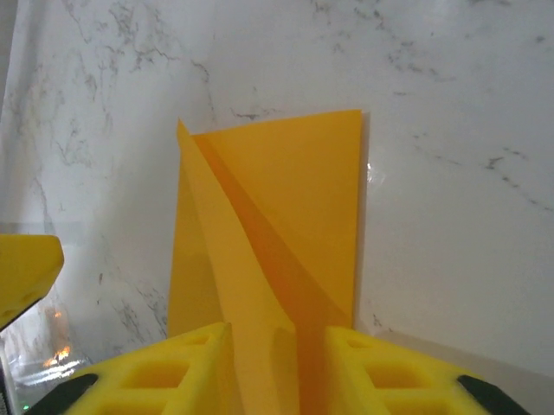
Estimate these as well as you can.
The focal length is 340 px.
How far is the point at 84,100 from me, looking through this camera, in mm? 251 millimeters.
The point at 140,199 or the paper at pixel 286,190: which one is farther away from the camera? The point at 140,199.
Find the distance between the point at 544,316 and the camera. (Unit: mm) 73 millimeters.
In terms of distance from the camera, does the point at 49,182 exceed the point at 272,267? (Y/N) Y
